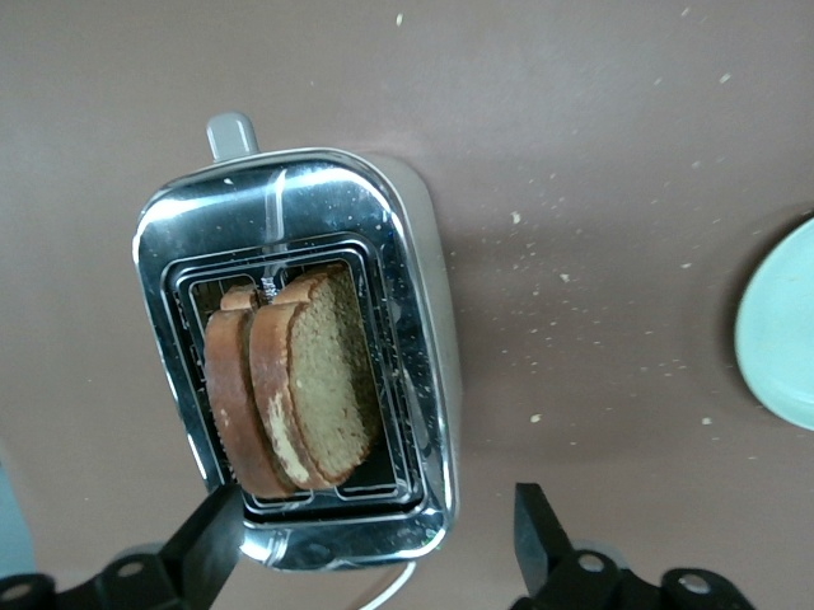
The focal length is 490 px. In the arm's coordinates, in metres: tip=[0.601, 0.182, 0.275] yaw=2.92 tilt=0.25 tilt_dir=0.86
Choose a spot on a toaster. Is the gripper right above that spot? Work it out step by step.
Toaster: at (419, 319)
Spot straight below the gripper: (414, 370)
Offset right in the picture ≈ 0.003 m
Offset up in the picture ≈ 0.028 m
Picture right, in the arm's axes = (cos(yaw), sin(yaw)) = (cos(2.92), sin(2.92)) = (-0.976, 0.220)
Picture up, in the arm's axes = (-sin(yaw), cos(yaw)) = (-0.220, -0.976)
Move = offset right × picture right + offset up × picture up = 0.003 × (-0.976, 0.220) + 0.028 × (-0.220, -0.976) = (-0.009, -0.027) m
Target = tip + move = (0.601, 0.182) + (-0.009, -0.027) = (0.592, 0.155) m
Length of the move = √((-0.009)² + (-0.027)²) = 0.028 m
Lined up (within 0.02 m)? 0.028 ≥ 0.02, so no
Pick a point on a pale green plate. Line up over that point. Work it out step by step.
Pale green plate: at (782, 324)
Spot straight below the gripper: (414, 370)
Offset right in the picture ≈ 0.288 m
Offset up in the picture ≈ -0.030 m (measured parallel to the ground, though from here the point appears above the landing spot)
Picture right, in the arm's axes = (cos(yaw), sin(yaw)) = (cos(2.92), sin(2.92)) = (-0.976, 0.220)
Picture up, in the arm's axes = (-sin(yaw), cos(yaw)) = (-0.220, -0.976)
Move = offset right × picture right + offset up × picture up = 0.288 × (-0.976, 0.220) + (-0.030) × (-0.220, -0.976) = (-0.274, 0.093) m
Target = tip + move = (0.601, 0.182) + (-0.274, 0.093) = (0.327, 0.275) m
Length of the move = √((-0.274)² + 0.093²) = 0.289 m
Lined up to begin with (within 0.02 m)? 0.289 ≥ 0.02, so no
